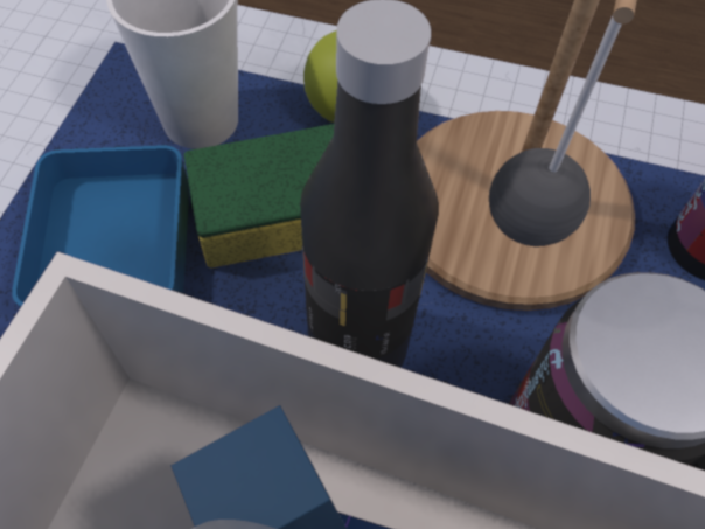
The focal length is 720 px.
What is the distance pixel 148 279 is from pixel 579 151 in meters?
0.30

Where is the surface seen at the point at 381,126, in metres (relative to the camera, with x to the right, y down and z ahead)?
(0.010, -0.047, 0.249)

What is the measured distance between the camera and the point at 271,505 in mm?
255

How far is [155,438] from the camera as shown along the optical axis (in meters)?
0.39

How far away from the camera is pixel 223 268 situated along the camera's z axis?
0.45 metres

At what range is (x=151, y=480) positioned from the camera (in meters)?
0.38

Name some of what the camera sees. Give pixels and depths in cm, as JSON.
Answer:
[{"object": "cup", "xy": [189, 58], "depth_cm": 42.4}, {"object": "bottle", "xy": [371, 189], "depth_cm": 27.4}, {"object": "block", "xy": [263, 484], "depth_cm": 26.0}, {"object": "sponge", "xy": [252, 194], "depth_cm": 43.4}]

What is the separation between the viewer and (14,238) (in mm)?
461

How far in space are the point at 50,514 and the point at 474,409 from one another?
0.23 meters

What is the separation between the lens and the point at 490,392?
0.41 metres

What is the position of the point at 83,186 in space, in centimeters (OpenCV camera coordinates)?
(-18.2, -5.3, 48.1)

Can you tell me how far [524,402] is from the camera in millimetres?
345

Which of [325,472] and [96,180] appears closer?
[325,472]

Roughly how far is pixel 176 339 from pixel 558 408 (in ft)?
0.56

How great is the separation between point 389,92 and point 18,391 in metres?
0.20

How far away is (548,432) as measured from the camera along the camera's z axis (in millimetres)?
280
